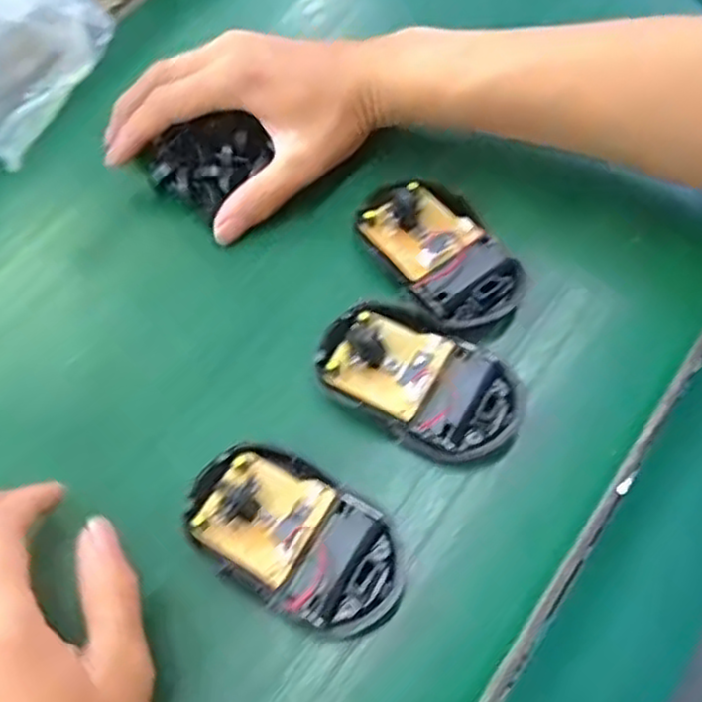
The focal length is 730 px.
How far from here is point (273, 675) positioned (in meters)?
0.298

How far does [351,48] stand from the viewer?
37.3 cm

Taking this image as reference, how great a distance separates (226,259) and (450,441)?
160mm

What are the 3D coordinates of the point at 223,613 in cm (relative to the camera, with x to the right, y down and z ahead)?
(-5.2, 10.8, 30.3)

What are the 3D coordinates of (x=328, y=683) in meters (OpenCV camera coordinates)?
(-0.009, 0.136, 0.300)

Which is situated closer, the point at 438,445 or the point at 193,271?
the point at 438,445

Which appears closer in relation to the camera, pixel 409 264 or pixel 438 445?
pixel 438 445

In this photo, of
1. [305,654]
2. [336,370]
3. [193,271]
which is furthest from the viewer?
[193,271]

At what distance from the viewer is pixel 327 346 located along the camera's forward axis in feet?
1.147

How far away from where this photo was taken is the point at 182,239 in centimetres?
40.9

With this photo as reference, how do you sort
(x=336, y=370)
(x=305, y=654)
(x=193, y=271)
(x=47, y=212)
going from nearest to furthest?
(x=305, y=654) → (x=336, y=370) → (x=193, y=271) → (x=47, y=212)

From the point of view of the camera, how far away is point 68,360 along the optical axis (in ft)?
1.293

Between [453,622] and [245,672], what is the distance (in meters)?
0.089

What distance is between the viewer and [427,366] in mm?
342

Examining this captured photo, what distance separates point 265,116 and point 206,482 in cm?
18.6

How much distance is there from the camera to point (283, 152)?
376 millimetres

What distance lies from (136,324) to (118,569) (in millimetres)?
153

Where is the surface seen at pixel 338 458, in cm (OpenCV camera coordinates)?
(-0.6, 4.9, 33.8)

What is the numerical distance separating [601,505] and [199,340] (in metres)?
0.210

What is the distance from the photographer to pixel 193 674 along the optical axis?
29.5cm

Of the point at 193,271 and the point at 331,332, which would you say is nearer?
the point at 331,332

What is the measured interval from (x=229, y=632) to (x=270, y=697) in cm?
3.0

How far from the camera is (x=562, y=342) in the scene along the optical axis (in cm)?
35.2
